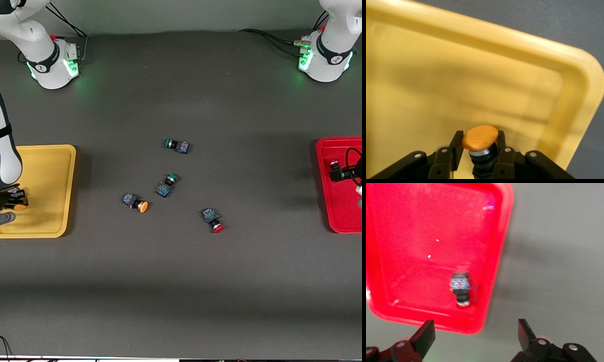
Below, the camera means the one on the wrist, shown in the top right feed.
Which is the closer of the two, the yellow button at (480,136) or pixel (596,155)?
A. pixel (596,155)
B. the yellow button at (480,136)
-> B
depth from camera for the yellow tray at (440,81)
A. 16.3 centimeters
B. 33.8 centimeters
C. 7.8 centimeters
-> A
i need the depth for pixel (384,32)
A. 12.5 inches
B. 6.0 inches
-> B
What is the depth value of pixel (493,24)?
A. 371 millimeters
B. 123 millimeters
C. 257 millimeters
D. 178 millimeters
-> B
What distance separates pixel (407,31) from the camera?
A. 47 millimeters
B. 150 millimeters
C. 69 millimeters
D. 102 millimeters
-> B
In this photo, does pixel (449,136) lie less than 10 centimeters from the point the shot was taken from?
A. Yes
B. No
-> B
